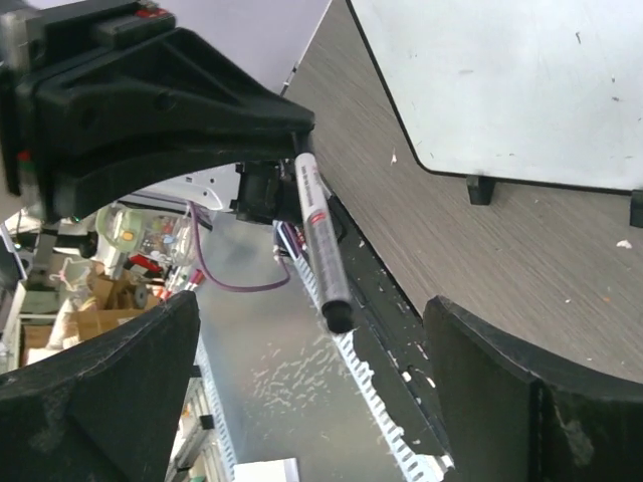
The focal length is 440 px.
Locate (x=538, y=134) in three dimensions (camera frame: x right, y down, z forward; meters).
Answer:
(0.172, -0.085, 0.345)

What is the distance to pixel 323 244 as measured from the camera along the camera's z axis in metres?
0.153

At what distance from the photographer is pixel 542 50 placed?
0.968 feet

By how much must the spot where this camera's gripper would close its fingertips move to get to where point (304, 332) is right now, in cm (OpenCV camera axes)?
(-2.2, 11.7, 49.8)

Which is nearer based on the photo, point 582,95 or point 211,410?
point 582,95

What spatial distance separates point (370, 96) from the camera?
0.606 meters

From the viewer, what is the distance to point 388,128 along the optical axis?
1.875 feet

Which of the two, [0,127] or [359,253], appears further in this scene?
[359,253]

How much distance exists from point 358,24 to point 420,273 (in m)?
0.268

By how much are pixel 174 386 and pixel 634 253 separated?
36.1cm

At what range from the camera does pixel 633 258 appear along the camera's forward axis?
0.337 meters

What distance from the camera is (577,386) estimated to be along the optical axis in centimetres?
6.6

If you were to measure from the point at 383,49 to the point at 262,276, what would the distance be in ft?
1.535

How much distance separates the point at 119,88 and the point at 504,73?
283mm

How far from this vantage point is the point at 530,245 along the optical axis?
40.2 centimetres

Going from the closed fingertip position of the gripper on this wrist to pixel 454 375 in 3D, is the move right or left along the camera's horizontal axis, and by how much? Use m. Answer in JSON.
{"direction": "right", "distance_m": 0.038}

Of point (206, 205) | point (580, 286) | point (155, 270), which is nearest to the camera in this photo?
point (580, 286)

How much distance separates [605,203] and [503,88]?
5.08 inches

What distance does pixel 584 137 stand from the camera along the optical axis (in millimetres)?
318

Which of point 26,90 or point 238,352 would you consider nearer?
point 26,90

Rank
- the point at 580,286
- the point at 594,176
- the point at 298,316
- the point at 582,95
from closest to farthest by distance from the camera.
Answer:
the point at 582,95, the point at 594,176, the point at 580,286, the point at 298,316

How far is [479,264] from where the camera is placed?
1.450 ft

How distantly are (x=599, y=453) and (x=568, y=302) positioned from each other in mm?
360

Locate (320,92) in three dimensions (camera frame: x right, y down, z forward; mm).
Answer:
(-1, -239, 703)

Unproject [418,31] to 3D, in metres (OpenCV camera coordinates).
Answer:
(0.079, -0.172, 0.357)

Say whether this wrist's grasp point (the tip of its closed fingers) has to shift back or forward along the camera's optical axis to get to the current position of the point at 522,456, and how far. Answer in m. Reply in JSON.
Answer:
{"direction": "back", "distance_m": 0.074}

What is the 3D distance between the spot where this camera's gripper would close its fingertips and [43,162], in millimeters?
108
